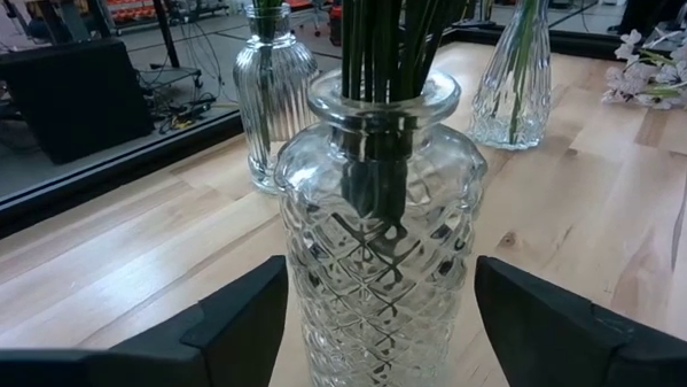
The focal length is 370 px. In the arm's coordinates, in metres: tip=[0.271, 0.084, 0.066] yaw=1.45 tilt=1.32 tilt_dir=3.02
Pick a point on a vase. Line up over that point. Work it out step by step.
Vase: at (381, 170)
Going straight down, the gripper lands at: (384, 271)
Gap right in the image ≈ -0.003 m
Gap up in the image ≈ -0.009 m (measured parallel to the ground, though from here the point appears above the landing spot)
Image right, in the arm's axes = (cos(yaw), sin(yaw)) = (cos(1.45), sin(1.45)) = (0.121, 0.993)
Image up, in the arm's axes = (-sin(yaw), cos(yaw)) = (-0.993, 0.121)
Move = gap right × image right + gap up × image up = -0.003 × (0.121, 0.993) + (-0.009) × (-0.993, 0.121) = (0.009, -0.004) m
New position = tip + move = (0.271, 0.084) + (0.009, -0.004) = (0.280, 0.080) m
Length of the move = √(0.009² + (-0.004)²) = 0.010 m
Already lined up (within 0.02 m)? 0.010 < 0.02, so yes
